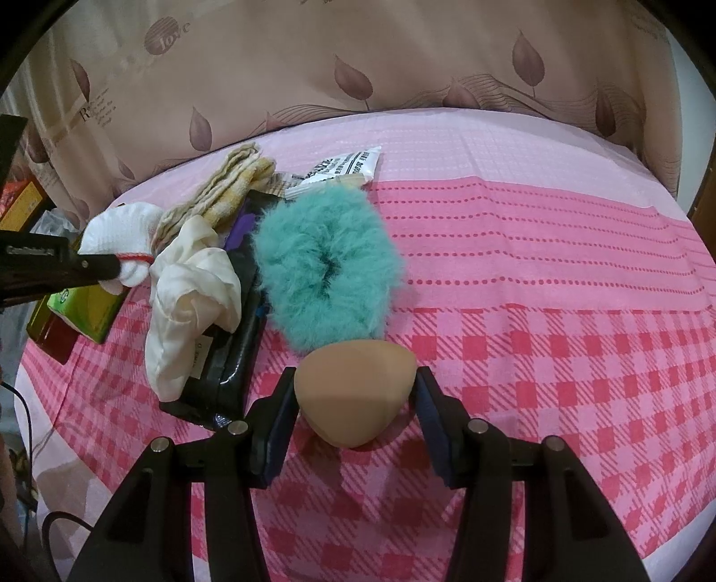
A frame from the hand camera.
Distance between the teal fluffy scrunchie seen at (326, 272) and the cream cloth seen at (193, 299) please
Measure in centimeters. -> about 6.3 cm
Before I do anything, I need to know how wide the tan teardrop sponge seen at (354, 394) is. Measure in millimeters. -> about 47 mm
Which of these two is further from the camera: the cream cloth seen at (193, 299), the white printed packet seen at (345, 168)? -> the white printed packet
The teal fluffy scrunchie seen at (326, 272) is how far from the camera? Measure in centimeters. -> about 13.0 cm
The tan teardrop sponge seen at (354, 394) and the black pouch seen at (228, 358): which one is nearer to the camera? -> the tan teardrop sponge
